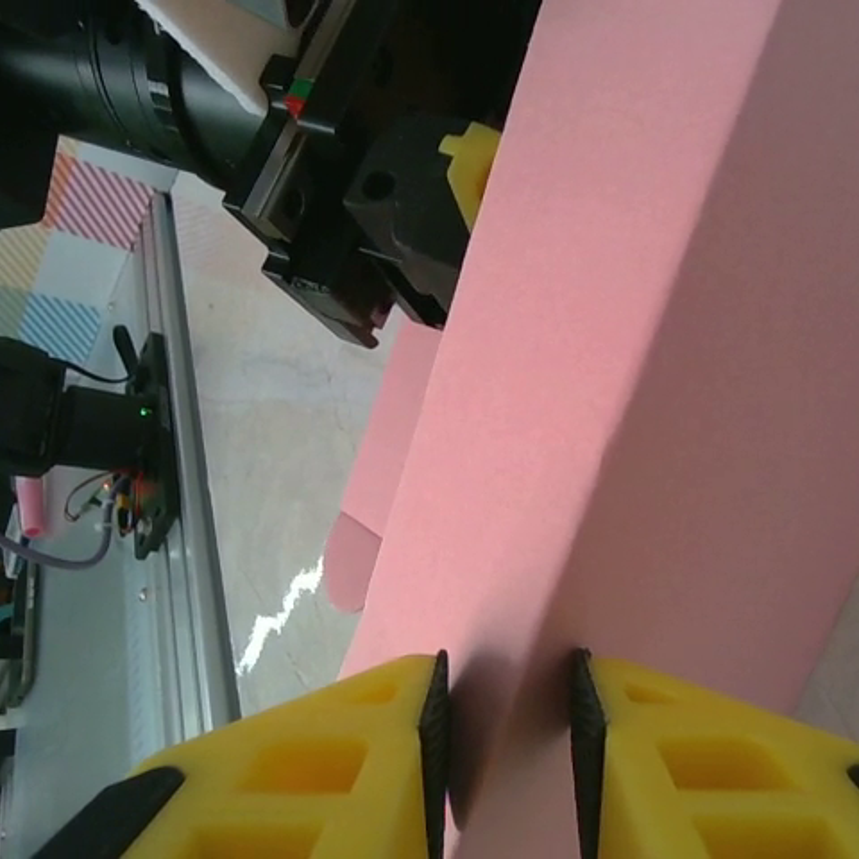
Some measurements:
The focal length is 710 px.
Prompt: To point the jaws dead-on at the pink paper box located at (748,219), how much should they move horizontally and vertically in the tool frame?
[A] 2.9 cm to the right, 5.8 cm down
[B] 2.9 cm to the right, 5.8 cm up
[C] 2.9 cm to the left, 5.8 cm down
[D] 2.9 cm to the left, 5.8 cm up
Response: B

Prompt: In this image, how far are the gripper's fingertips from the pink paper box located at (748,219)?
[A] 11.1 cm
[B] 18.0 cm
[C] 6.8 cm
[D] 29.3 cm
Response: C

